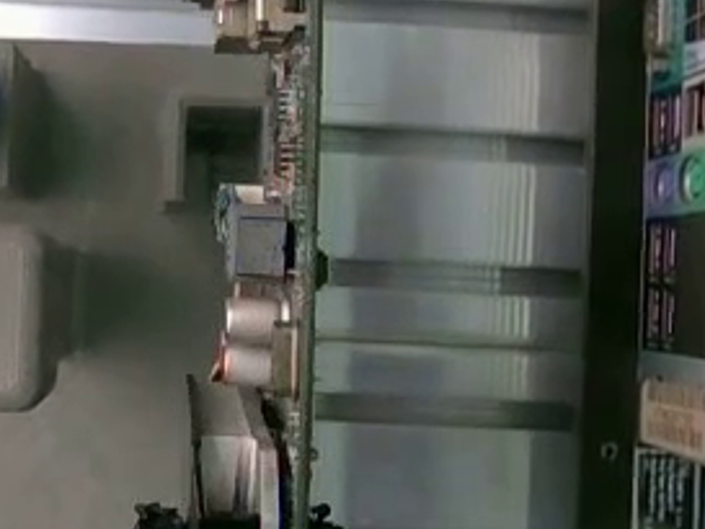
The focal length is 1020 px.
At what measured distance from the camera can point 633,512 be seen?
300 millimetres

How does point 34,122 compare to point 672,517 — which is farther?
point 672,517

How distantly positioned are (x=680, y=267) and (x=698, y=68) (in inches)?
2.01

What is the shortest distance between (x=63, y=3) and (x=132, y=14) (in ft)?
0.070

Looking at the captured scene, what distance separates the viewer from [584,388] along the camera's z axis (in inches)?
11.78

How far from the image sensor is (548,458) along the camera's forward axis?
313 millimetres

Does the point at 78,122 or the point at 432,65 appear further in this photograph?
the point at 432,65

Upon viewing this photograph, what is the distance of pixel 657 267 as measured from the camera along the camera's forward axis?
0.292 meters

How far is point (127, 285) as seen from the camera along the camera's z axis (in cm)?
29.0

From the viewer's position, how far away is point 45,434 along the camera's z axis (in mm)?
285

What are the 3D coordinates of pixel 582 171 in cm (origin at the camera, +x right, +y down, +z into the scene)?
(6.7, -2.8, 31.7)

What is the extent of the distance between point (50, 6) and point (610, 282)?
181mm

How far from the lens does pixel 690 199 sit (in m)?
0.279

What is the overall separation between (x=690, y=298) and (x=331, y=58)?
120 mm

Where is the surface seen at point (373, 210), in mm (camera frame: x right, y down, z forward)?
(5, -16, 308)

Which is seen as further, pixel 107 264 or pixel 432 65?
pixel 432 65

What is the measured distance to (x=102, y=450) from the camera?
0.287 metres
